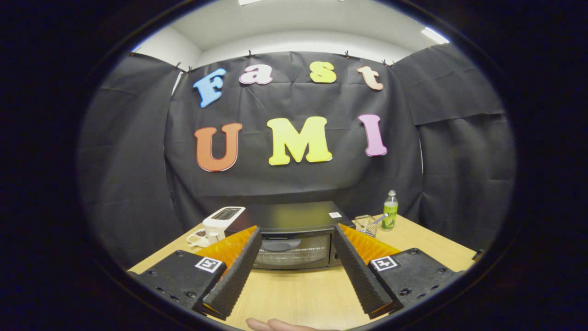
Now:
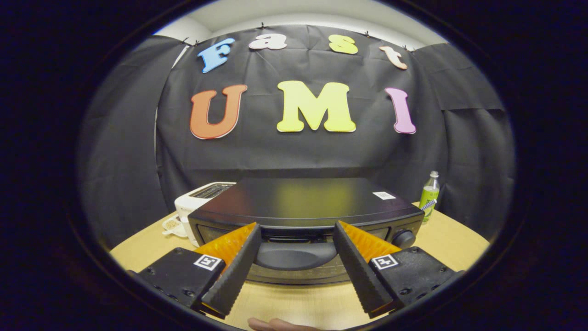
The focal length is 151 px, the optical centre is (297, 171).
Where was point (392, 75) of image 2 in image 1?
[367, 99]
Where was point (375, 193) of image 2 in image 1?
[330, 213]
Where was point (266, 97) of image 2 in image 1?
[258, 135]
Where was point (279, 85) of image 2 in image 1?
[268, 123]
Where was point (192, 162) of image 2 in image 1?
[202, 190]
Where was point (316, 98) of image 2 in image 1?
[299, 134]
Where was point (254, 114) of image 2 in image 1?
[250, 150]
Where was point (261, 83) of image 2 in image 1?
[253, 121]
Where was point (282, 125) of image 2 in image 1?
[272, 160]
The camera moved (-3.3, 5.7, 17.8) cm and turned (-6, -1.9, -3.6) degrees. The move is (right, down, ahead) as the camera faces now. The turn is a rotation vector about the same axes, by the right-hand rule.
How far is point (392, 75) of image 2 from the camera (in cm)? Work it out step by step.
Match in image 1: (367, 99)
Lens distortion: too large to triangulate
Depth ~ 57.3 cm
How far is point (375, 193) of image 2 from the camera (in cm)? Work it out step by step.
Match in image 1: (330, 213)
Lens distortion: too large to triangulate
Depth ~ 21.6 cm
